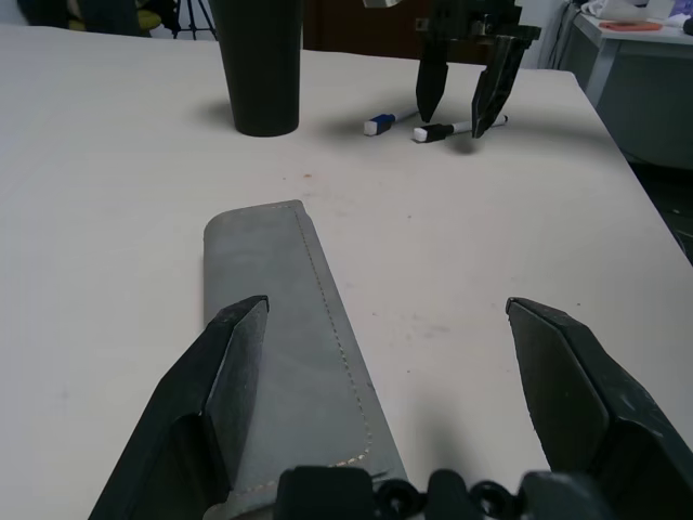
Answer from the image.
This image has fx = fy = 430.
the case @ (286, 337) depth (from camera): 6.3 inches
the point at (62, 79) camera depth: 20.2 inches
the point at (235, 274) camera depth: 7.4 inches
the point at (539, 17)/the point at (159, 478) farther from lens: The point at (539, 17)
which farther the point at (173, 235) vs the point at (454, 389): The point at (173, 235)
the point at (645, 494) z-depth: 2.7 inches
